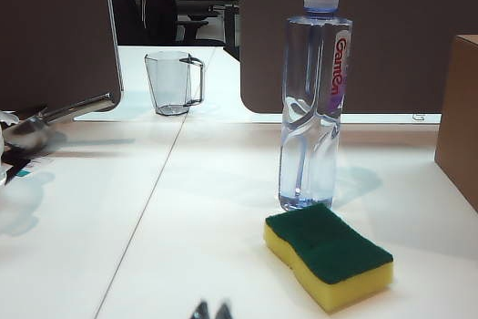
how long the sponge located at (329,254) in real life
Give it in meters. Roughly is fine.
Approx. 0.10 meters.
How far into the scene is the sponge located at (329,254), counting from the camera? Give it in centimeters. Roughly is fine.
Approx. 35 centimeters.
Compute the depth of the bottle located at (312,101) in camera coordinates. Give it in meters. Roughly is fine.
Approx. 0.40 meters.
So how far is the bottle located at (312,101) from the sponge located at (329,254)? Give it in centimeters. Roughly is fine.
Approx. 15 centimeters.
